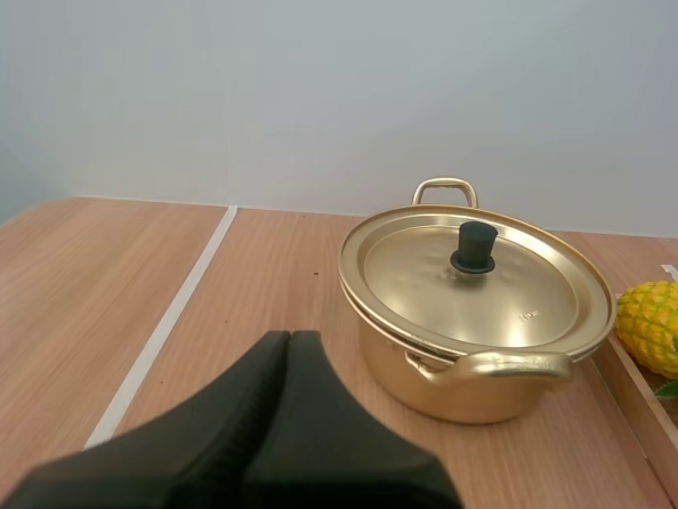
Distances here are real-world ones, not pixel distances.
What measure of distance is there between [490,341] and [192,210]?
1.203 ft

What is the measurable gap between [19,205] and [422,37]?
487 mm

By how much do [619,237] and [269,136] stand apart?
39.1 cm

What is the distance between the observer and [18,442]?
0.25 m

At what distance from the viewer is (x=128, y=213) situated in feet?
1.58

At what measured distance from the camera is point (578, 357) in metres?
0.22

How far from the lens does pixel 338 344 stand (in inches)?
12.79

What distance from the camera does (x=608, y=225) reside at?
476 mm

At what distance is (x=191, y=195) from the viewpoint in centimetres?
49.8

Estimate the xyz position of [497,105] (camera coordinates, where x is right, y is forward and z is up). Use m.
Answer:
(0.150, 0.416, 0.141)

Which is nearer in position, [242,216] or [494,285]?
[494,285]

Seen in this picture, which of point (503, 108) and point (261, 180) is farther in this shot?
point (261, 180)

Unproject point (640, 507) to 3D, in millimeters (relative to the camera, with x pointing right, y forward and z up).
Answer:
(157, 229, -132)

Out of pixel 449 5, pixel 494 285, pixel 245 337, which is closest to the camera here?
pixel 494 285

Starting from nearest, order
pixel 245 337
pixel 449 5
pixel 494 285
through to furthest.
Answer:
1. pixel 494 285
2. pixel 245 337
3. pixel 449 5

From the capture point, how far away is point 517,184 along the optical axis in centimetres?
45.8

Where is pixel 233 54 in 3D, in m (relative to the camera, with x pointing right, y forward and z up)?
(-0.099, 0.412, 0.188)

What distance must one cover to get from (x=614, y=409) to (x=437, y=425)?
4.70 inches

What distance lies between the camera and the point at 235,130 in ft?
1.49

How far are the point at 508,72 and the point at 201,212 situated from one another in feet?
1.11

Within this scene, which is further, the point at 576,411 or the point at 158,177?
the point at 158,177

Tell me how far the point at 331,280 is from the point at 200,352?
0.13m

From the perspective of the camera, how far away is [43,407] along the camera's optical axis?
0.27 meters
